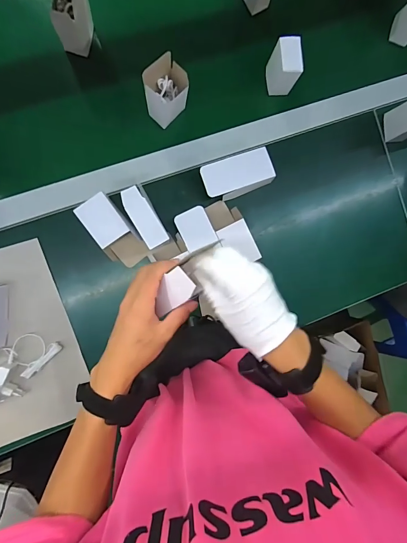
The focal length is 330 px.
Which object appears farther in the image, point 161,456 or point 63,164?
point 63,164

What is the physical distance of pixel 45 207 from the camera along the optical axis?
659 millimetres

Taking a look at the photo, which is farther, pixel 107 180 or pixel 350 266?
pixel 350 266

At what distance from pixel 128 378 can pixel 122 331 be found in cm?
5.5

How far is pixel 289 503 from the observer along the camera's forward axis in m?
0.247

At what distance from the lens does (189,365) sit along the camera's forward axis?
56.1cm

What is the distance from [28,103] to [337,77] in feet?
2.412

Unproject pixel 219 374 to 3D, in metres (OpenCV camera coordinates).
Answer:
(0.025, 0.153, 0.477)

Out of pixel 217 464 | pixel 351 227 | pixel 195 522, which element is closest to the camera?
pixel 195 522

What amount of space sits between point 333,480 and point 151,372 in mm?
268

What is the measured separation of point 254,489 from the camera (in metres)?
0.263

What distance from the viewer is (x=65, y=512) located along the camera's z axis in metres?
0.337

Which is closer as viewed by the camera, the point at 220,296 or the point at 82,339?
the point at 220,296

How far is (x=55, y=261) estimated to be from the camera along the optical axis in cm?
65.4

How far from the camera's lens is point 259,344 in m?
0.351

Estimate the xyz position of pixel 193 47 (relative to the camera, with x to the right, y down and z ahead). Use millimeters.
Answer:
(-19, -427, 634)

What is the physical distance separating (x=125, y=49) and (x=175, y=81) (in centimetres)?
12.2

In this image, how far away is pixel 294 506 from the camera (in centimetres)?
24.4

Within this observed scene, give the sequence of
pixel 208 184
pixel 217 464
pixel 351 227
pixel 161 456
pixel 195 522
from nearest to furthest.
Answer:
pixel 195 522
pixel 217 464
pixel 161 456
pixel 208 184
pixel 351 227

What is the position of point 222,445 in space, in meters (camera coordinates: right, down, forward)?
(0.019, 0.172, 0.318)

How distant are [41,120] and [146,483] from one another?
2.639 feet

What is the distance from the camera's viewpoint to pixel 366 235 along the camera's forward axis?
0.791 meters

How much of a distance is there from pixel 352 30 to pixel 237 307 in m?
0.818
